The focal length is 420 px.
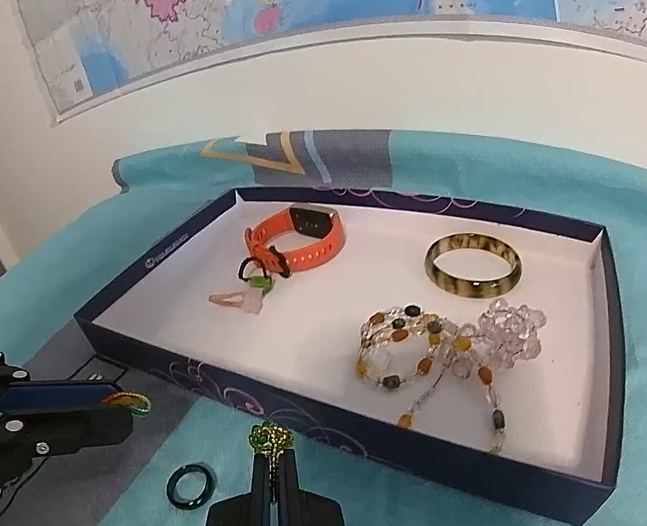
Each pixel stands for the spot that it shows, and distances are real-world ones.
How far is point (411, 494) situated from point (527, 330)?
0.313 feet

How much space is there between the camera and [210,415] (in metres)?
0.191

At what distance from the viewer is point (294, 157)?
1.462 feet

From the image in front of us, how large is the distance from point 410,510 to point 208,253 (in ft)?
0.795

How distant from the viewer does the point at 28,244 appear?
3.478ft

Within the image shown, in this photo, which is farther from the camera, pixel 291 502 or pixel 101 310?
pixel 101 310

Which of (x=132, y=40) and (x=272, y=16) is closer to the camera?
(x=272, y=16)

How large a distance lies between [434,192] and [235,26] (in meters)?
0.279

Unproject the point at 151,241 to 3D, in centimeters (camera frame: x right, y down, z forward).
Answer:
(-16.5, -2.6, 38.4)

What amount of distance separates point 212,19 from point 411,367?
43.5 centimetres

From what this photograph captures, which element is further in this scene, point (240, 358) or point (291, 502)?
point (240, 358)

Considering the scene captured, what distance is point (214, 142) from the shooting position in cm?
49.3

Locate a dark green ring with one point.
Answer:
(188, 485)

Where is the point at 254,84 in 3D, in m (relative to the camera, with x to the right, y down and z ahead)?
(-0.071, -0.208, 0.445)

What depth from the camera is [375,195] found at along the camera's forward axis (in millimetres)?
306

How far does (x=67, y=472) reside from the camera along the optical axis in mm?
168

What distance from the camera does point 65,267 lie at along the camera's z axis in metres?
0.386

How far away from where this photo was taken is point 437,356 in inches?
7.70
